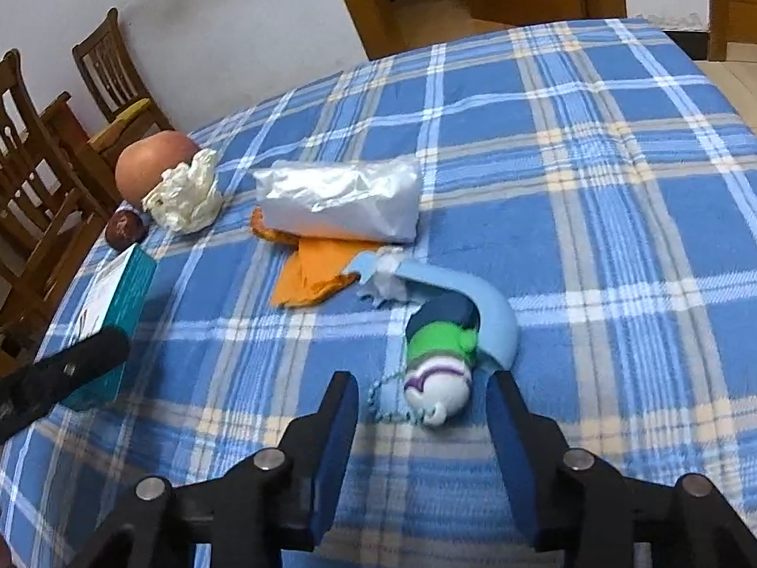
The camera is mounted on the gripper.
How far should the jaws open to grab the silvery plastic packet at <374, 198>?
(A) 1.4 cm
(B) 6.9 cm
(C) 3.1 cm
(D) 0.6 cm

C

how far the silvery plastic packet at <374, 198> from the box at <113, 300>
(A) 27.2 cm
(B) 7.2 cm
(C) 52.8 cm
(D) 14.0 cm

D

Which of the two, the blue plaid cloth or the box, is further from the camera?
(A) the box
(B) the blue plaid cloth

A

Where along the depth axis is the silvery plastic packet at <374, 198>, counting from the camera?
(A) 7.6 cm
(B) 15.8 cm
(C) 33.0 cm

B

